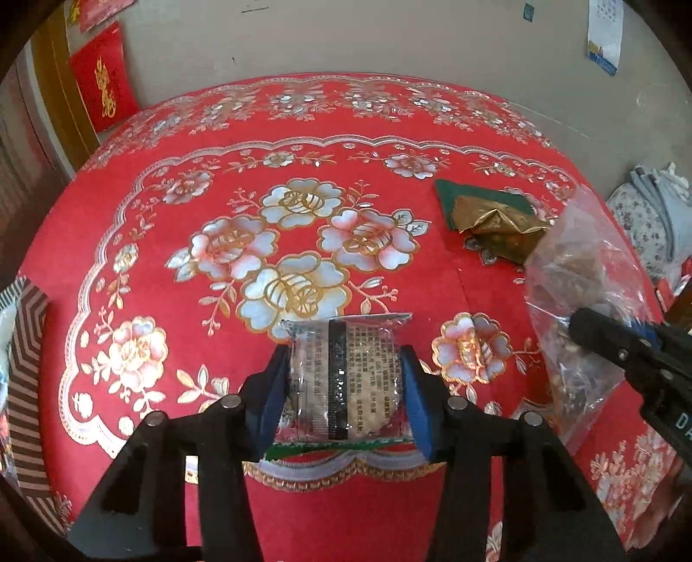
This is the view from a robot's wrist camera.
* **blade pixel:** blade not visible
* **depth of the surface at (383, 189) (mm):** 195
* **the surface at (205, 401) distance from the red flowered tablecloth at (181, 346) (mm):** 35
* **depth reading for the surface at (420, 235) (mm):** 172
